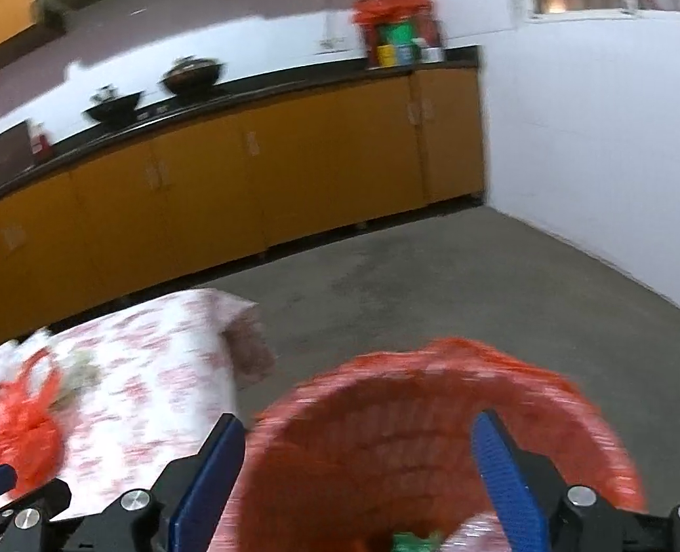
### Find out if the spot at pixel (439, 508) is farther than 0.9 metres from the camera
True or false?
False.

### Find out if the spot at pixel (245, 259) is farther than 4 metres from the camera
True or false?
False.

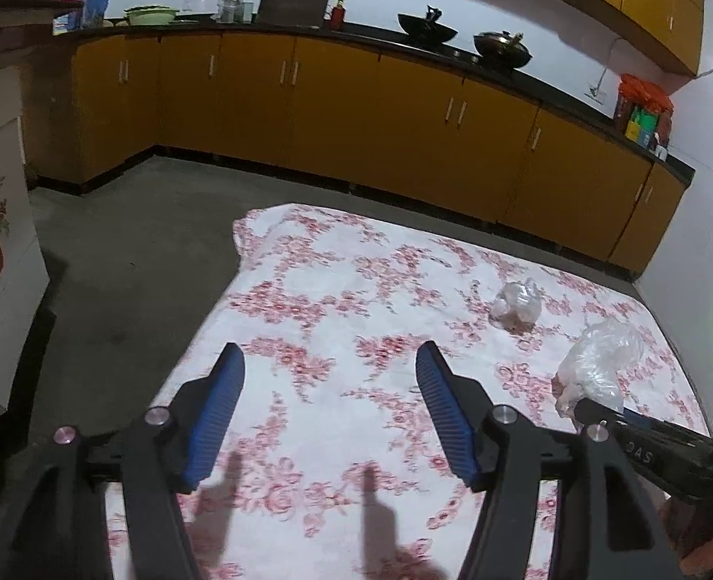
### Find out if the spot at pixel (410, 172) is farther than 0.65 metres from the camera
True or false?
True.

### Find out if the spot at pixel (563, 72) is farther than 3 metres from the camera
True or false?
False.

